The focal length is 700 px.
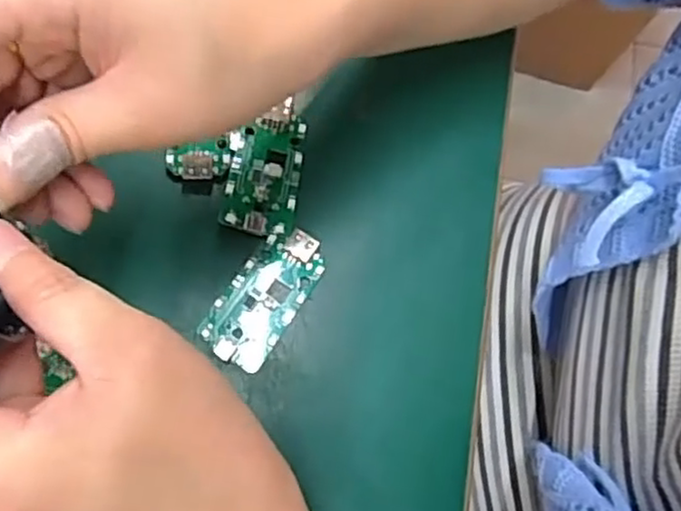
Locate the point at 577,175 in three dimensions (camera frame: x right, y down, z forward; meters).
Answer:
(0.089, -0.029, 0.281)

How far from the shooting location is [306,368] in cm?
29.7

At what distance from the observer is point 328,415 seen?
293 mm

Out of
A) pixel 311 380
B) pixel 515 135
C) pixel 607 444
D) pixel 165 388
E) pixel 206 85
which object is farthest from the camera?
pixel 515 135

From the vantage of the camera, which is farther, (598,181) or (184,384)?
(598,181)

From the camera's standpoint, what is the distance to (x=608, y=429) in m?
0.262

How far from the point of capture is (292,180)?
1.032 feet

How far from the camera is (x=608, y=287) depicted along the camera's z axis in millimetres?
282

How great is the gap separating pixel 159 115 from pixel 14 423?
9.4 centimetres

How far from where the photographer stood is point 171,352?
17.3cm

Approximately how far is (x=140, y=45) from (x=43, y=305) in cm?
7.3

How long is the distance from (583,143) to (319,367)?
102.1 centimetres

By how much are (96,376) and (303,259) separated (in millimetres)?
153

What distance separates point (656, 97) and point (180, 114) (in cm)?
20.6

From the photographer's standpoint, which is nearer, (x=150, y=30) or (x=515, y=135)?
(x=150, y=30)

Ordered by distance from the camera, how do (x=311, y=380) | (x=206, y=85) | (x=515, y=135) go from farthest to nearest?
(x=515, y=135), (x=311, y=380), (x=206, y=85)

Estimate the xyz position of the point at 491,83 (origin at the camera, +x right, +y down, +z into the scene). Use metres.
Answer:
(0.068, -0.078, 0.339)

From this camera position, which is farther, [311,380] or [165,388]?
[311,380]

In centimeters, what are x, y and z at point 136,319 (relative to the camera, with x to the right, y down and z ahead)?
(-5.3, 1.7, 17.4)

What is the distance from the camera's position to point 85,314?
0.170 meters

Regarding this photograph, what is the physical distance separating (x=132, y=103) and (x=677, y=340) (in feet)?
0.625

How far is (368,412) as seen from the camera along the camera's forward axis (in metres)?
0.298

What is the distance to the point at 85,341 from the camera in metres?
0.166
